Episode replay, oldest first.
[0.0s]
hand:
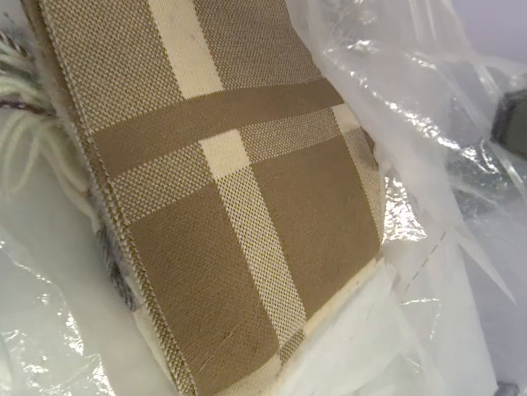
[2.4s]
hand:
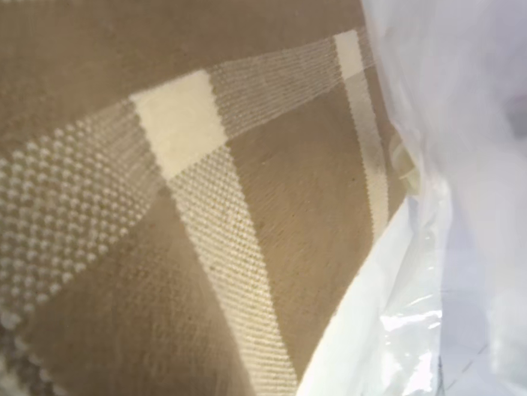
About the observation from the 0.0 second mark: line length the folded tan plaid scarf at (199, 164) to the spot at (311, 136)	0.106 m
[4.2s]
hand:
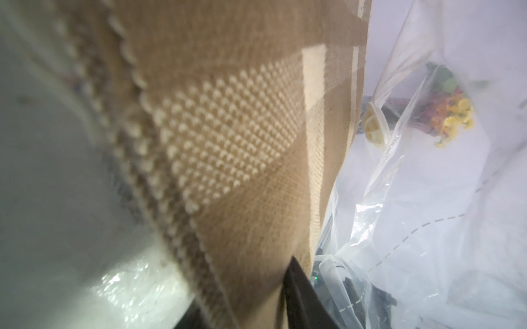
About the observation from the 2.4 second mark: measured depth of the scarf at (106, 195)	0.085 m
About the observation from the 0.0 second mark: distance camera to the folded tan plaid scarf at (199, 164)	0.215 m
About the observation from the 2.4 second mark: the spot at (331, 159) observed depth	0.195 m
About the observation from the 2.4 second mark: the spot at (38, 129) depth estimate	0.076 m
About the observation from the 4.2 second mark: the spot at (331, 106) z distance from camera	0.116 m
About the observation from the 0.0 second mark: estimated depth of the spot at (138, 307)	0.231 m
